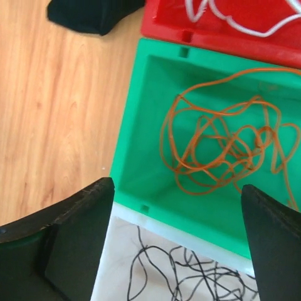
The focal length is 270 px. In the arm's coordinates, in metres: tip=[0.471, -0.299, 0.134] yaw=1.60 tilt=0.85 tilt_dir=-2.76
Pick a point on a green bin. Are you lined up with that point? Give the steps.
Green bin: at (133, 144)
Where the gripper would land if lowered vertically: (220, 165)
Error right in the image: about -0.051 m
Error up in the image: about 0.021 m
Image right, in the arm's axes = (cos(yaw), sin(yaw)) = (cos(1.60), sin(1.60)) = (-0.029, 1.000)
Image up, in the arm's axes = (-sin(yaw), cos(yaw)) = (-1.000, -0.029)
Move = error right * image right + error up * image up = -0.051 * (-0.029, 1.000) + 0.021 * (-1.000, -0.029) = (-0.020, -0.052) m
Target = tip + move = (0.471, -0.299) + (-0.020, -0.052) = (0.451, -0.351) m
Length of the move = sqrt((-0.020)^2 + (-0.052)^2) = 0.056 m
Lined up (within 0.02 m)? 0.056 >= 0.02, so no
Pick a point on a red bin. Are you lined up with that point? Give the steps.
Red bin: at (283, 53)
Where the gripper would land if lowered vertically: (220, 165)
Error right in the image: about 0.051 m
Error up in the image: about 0.077 m
Image right, in the arm's axes = (cos(yaw), sin(yaw)) = (cos(1.60), sin(1.60)) = (-0.029, 1.000)
Image up, in the arm's axes = (-sin(yaw), cos(yaw)) = (-1.000, -0.029)
Move = error right * image right + error up * image up = 0.051 * (-0.029, 1.000) + 0.077 * (-1.000, -0.029) = (-0.078, 0.049) m
Target = tip + move = (0.471, -0.299) + (-0.078, 0.049) = (0.393, -0.250) m
Length of the move = sqrt((-0.078)^2 + 0.049^2) = 0.092 m
Lined up (within 0.02 m)? 0.092 >= 0.02, so no
